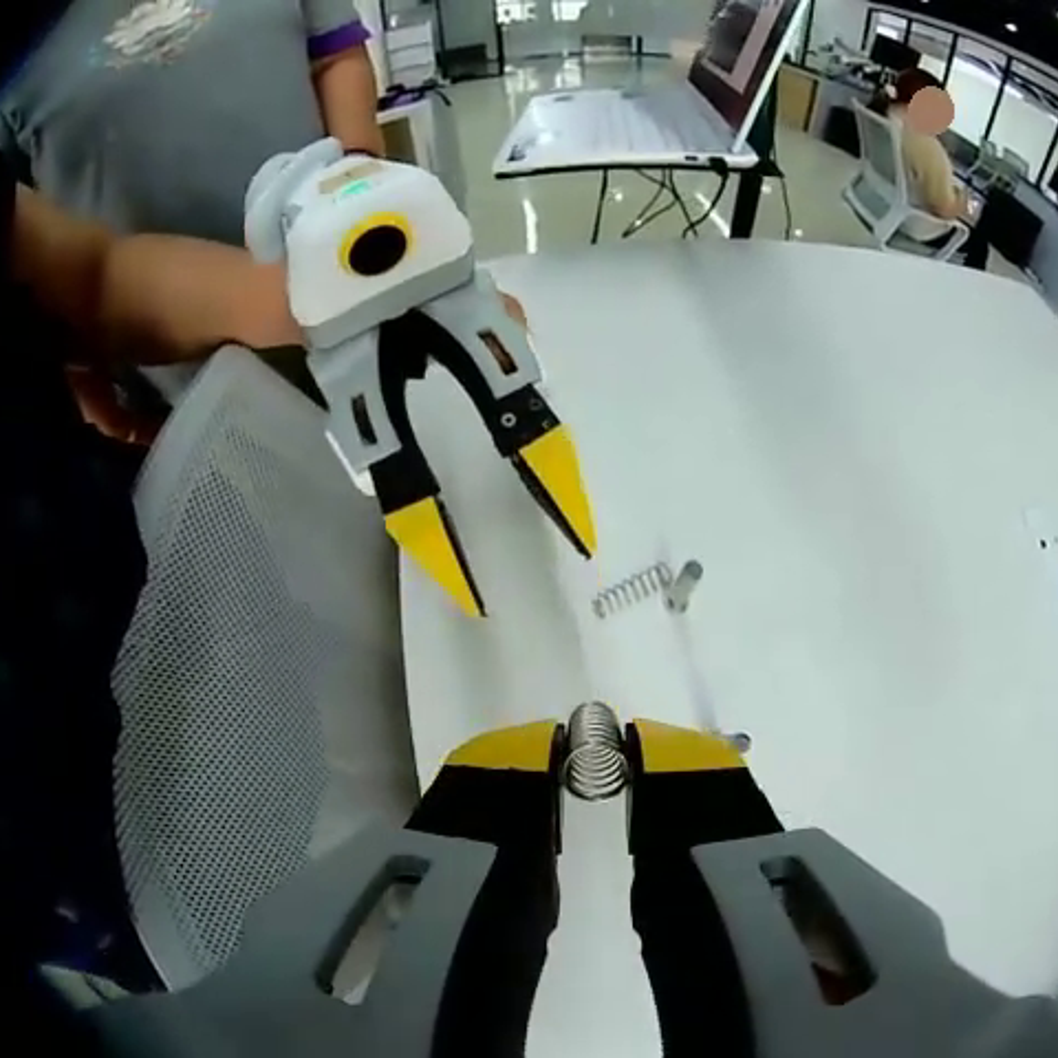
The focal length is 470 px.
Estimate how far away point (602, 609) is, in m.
0.298
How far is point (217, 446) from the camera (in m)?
0.208
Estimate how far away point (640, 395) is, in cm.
38.3
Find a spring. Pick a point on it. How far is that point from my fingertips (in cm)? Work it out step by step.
Where the fingertips would meet: at (594, 732), depth ≈ 12.5 cm
Spring: at (653, 578), depth ≈ 30.7 cm
Ahead = object depth - fingertip depth = 30.7 - 12.5 = 18.2 cm
Right of the fingertips ≈ 4.5 cm
Down from the fingertips ≈ -2.2 cm
Straight-line distance = sqrt(ahead^2 + right^2 + down^2) = sqrt(18.2^2 + 4.5^2 + (-2.2)^2) = 18.9 cm
